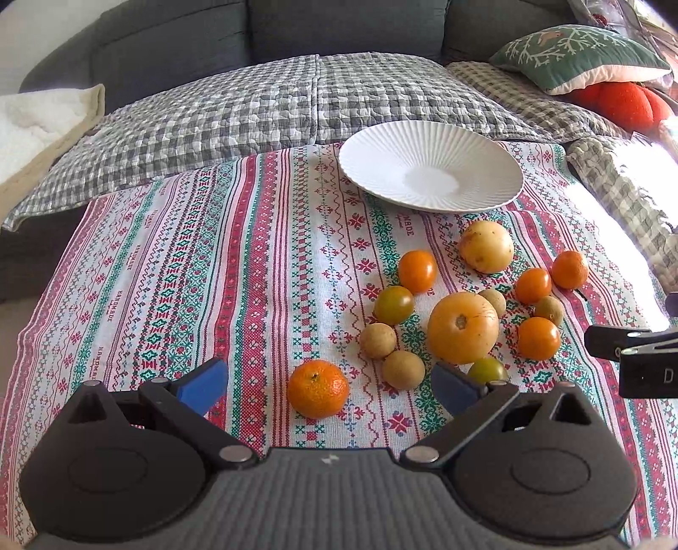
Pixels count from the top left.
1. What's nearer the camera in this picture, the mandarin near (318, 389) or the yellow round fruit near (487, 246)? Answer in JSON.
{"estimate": "mandarin"}
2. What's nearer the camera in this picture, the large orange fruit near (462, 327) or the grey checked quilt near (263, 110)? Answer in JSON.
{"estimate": "large orange fruit"}
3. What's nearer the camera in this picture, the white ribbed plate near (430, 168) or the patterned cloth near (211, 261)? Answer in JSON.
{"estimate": "patterned cloth"}
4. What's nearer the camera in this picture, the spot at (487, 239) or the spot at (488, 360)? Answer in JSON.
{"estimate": "spot at (488, 360)"}
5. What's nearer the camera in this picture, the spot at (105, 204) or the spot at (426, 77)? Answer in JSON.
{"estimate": "spot at (105, 204)"}
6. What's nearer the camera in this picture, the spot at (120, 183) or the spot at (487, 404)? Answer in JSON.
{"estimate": "spot at (487, 404)"}
